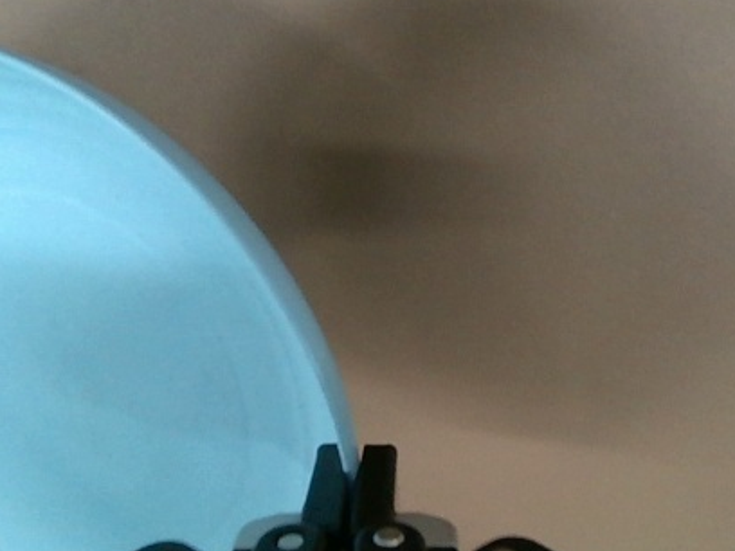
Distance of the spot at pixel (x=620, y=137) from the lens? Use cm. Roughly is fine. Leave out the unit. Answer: 24
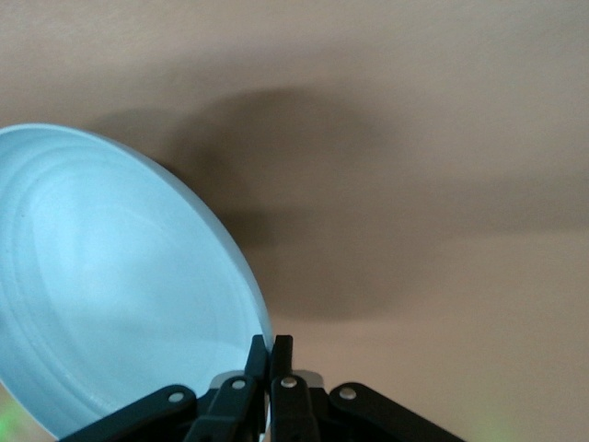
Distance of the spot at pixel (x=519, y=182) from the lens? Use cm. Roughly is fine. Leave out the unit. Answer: 24
